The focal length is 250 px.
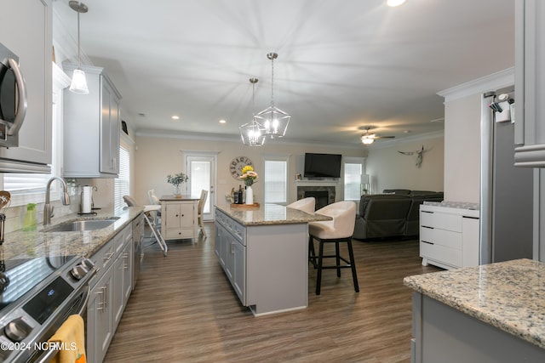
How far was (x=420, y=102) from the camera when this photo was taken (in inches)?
180

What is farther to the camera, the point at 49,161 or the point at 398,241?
the point at 398,241

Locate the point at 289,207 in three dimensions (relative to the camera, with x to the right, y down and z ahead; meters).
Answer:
(0.24, 0.36, 3.58)

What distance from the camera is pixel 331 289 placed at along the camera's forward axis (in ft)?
9.61

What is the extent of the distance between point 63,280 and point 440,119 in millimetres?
6066

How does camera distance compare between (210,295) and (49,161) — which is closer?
(49,161)

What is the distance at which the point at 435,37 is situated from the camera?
2.51 metres

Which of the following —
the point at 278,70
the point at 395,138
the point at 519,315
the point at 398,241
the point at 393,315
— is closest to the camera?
the point at 519,315

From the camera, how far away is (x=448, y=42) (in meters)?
2.60

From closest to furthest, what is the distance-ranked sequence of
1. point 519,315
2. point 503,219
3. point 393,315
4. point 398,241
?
1. point 519,315
2. point 503,219
3. point 393,315
4. point 398,241

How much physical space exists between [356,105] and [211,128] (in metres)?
3.85

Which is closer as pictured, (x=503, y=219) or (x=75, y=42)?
(x=503, y=219)

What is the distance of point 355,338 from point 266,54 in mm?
2916

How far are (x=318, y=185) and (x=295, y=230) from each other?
21.6ft

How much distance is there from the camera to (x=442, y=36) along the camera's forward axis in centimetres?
249

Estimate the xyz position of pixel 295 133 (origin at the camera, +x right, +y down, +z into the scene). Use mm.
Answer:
(677, -1430, 7578)

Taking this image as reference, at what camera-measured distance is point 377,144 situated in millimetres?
9031

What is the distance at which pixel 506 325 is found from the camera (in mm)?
604

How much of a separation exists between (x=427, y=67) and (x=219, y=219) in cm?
337

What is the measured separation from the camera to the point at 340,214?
276cm

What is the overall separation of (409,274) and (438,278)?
9.63 feet

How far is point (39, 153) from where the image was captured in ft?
4.33

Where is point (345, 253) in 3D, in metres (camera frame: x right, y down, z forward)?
(1.26, 1.25, 4.38)
